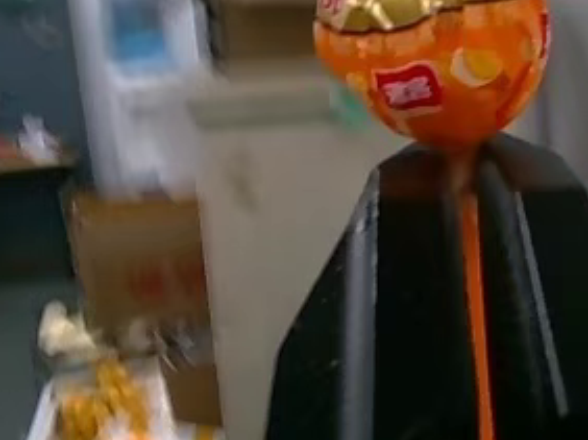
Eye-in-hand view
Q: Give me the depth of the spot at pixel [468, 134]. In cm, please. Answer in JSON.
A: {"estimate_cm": 9.4}
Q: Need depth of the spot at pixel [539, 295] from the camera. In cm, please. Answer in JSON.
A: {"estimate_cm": 6.5}
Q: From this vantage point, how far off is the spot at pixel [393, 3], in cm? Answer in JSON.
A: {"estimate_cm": 9.1}
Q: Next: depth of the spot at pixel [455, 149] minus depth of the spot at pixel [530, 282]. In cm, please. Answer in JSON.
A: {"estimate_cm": 2.8}
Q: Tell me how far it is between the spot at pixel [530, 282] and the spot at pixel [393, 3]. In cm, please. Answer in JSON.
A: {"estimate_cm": 3.9}
